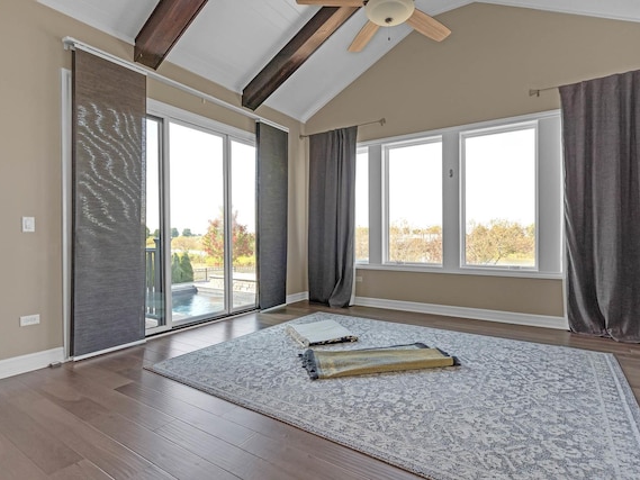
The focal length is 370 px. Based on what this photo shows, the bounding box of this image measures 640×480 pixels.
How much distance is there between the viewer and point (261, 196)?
4.98m

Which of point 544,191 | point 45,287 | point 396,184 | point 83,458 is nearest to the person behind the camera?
point 83,458

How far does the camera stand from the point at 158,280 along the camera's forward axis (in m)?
3.89

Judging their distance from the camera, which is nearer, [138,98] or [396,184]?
[138,98]

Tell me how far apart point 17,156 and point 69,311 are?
1270mm

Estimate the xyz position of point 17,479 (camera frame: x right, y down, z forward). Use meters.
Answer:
(-1.30, 1.03, 1.63)

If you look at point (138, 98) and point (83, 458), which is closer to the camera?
point (83, 458)

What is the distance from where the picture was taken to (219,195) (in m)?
4.56

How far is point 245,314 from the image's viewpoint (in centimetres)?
480

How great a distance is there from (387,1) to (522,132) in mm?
2490

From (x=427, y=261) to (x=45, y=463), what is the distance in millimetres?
4171

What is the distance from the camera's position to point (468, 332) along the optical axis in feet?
12.5

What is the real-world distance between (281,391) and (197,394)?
0.55m

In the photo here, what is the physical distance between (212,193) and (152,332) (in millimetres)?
1687

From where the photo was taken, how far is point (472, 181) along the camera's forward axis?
449 cm

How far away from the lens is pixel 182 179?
13.5 ft

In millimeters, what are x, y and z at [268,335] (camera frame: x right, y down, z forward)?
(-518, 968, 3735)

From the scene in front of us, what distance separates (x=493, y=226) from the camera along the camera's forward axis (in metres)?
4.35

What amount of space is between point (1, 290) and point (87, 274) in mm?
536

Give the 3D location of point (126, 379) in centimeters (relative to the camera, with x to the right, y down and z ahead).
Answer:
(-139, 101, 270)

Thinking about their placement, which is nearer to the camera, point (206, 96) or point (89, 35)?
point (89, 35)

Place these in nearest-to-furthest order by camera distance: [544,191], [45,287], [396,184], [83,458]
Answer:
[83,458], [45,287], [544,191], [396,184]

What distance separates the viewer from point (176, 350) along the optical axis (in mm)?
3359
